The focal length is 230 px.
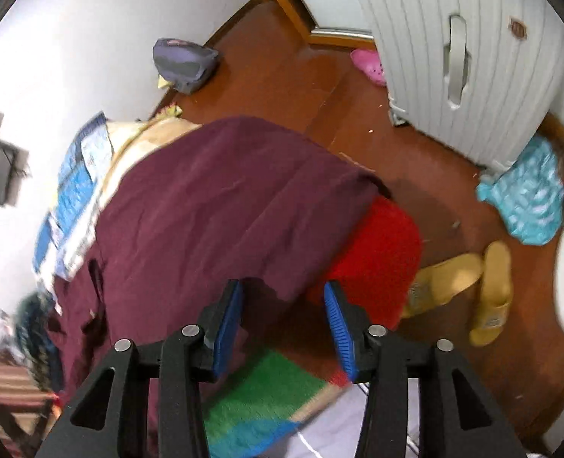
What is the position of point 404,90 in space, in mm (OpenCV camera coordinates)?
(264, -297, 386)

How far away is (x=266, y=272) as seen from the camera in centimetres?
12.7

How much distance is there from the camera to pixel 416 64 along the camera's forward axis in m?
0.284

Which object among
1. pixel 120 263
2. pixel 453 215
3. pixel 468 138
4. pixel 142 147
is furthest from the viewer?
pixel 453 215

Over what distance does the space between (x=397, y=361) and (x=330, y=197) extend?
0.094 m

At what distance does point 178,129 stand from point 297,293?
303 mm

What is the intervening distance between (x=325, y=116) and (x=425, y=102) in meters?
0.380

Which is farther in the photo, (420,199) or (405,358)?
(420,199)

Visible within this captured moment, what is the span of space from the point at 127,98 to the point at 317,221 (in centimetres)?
164.6

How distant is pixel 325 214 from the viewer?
0.129 meters

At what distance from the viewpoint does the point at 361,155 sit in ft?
2.011

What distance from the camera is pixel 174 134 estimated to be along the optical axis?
294 millimetres

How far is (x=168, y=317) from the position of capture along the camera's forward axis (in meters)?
0.131

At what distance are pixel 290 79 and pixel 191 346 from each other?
3.241 feet

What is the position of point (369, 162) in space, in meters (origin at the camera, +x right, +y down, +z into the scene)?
(0.243, -0.185, 0.598)

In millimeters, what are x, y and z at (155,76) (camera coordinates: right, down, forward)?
(-844, -1016, 1139)

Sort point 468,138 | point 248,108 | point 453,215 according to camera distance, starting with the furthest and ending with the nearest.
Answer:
1. point 248,108
2. point 453,215
3. point 468,138

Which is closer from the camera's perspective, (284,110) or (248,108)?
(284,110)

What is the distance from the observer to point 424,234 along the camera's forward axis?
1.625ft

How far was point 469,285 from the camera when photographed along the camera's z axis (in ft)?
1.272

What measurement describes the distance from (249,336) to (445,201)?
0.570 metres

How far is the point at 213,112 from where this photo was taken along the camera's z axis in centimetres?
101.1

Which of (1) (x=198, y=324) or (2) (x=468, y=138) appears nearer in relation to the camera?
(1) (x=198, y=324)
